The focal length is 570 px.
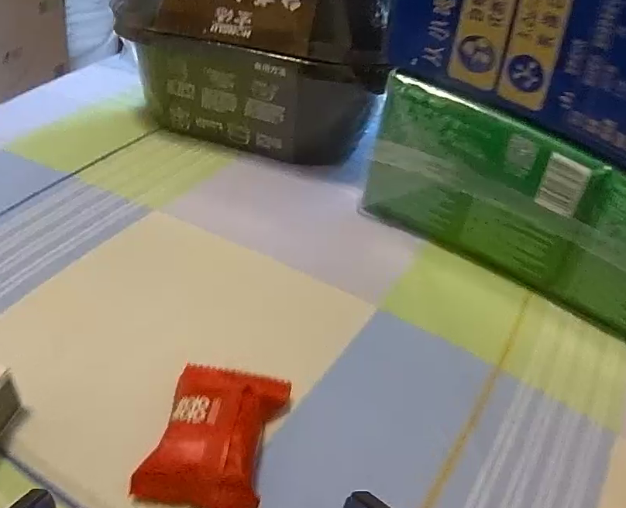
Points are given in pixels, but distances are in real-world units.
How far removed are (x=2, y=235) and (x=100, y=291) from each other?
82mm

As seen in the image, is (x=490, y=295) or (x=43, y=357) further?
(x=490, y=295)

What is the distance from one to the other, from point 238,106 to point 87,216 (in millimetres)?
128

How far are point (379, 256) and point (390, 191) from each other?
0.143 feet

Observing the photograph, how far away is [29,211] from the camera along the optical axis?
0.33m

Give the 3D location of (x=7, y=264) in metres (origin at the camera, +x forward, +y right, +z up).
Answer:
(0.285, -0.164, -0.001)

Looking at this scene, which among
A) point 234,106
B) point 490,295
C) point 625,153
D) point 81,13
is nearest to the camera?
point 625,153

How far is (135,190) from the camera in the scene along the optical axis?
0.36m

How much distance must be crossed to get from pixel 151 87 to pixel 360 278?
0.21 metres

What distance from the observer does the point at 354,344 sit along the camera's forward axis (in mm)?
280

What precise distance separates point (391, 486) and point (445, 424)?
0.146 ft

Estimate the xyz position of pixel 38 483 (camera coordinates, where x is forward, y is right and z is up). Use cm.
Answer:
(19.0, -10.4, -8.6)

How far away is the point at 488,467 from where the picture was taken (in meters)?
0.23

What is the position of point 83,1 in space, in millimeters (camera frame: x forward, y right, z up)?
(1200, -498, 616)

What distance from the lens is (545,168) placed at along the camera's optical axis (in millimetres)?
302

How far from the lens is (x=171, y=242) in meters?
0.32

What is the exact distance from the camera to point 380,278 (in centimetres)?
32.5

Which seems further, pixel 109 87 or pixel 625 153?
pixel 109 87

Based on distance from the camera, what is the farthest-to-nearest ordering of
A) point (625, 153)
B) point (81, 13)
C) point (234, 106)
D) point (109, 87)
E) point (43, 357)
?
point (81, 13) → point (109, 87) → point (234, 106) → point (625, 153) → point (43, 357)

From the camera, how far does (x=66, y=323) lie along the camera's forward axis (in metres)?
0.26

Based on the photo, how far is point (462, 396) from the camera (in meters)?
0.27

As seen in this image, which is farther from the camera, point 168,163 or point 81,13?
point 81,13

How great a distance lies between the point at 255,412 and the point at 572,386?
0.581ft
